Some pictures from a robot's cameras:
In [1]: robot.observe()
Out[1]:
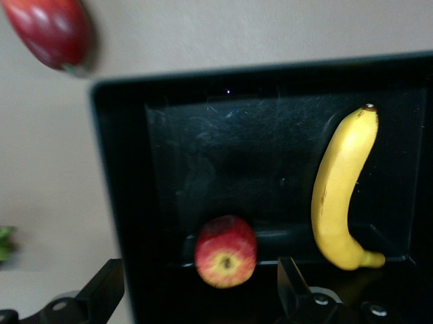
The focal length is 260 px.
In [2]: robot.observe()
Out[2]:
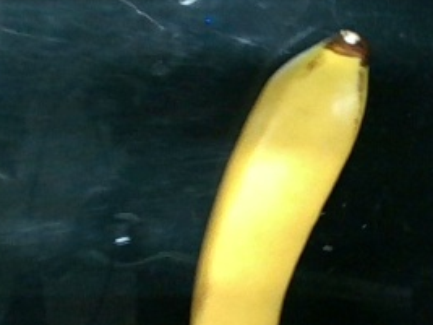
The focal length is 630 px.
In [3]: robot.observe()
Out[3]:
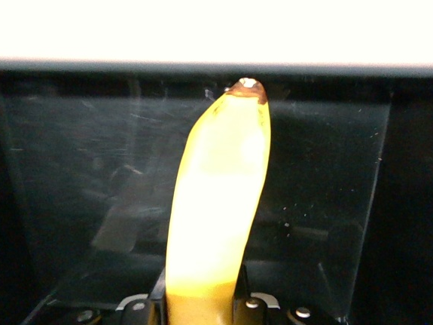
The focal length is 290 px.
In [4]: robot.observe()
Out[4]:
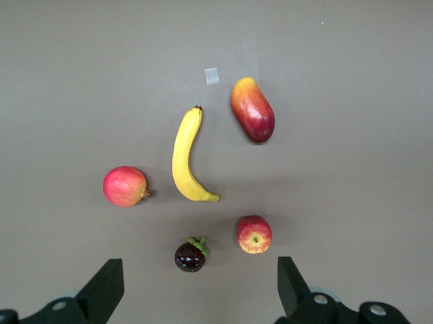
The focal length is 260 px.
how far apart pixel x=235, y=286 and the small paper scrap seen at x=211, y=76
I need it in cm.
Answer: 44.1cm
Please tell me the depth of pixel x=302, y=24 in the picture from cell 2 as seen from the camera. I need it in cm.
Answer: 23.2cm
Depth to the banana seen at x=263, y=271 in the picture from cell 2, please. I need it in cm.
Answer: 22.4cm
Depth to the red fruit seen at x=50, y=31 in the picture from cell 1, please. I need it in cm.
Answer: 22.9cm
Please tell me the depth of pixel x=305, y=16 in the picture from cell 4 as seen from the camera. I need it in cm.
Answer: 48.1cm
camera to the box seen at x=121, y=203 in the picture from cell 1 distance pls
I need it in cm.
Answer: 23.3cm
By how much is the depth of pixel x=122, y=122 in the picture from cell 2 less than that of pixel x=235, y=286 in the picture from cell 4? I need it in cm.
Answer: 32.1cm
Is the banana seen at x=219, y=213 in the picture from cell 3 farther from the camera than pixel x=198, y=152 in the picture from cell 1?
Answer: no
